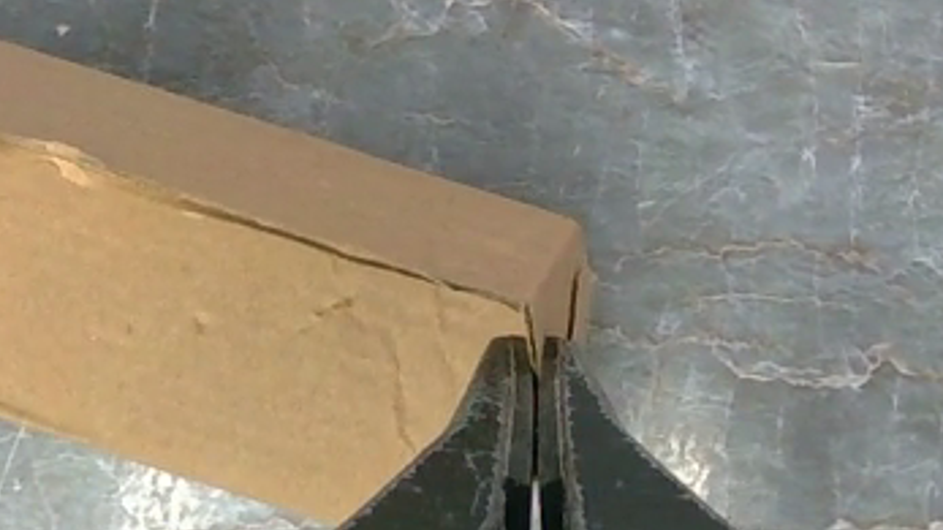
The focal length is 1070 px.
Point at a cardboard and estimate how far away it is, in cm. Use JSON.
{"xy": [55, 265], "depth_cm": 16.7}
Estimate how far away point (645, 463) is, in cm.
10.0
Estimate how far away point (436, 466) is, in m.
0.100
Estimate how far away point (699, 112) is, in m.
0.272
